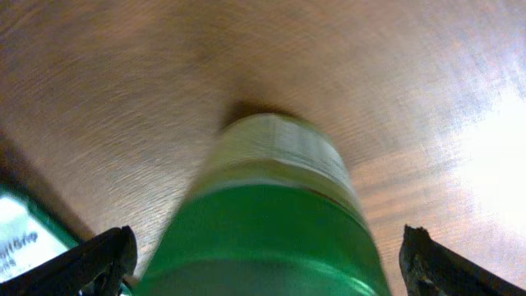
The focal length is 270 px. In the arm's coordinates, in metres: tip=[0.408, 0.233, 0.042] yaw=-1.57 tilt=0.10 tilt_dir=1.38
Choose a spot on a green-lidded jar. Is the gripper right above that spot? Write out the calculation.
Green-lidded jar: at (267, 237)
Spot straight below the gripper: (269, 176)
Error right in the picture ≈ 0.004 m
Error up in the picture ≈ 0.025 m, ignoring height (the point only appears below the landing spot because of the viewpoint)
Picture right, in the arm's axes = (cos(yaw), sin(yaw)) = (cos(-1.57), sin(-1.57)) = (0.001, -1.000)
Picture up, in the arm's axes = (-sin(yaw), cos(yaw)) = (1.000, 0.001)
Move = error right × picture right + error up × picture up = 0.004 × (0.001, -1.000) + 0.025 × (1.000, 0.001) = (0.025, -0.004) m
Target = tip + move = (0.408, 0.233) + (0.025, -0.004) = (0.433, 0.229) m
Distance to move = √(0.025² + (-0.004)²) = 0.025 m
Lined up (within 0.02 m)? 0.025 ≥ 0.02, so no
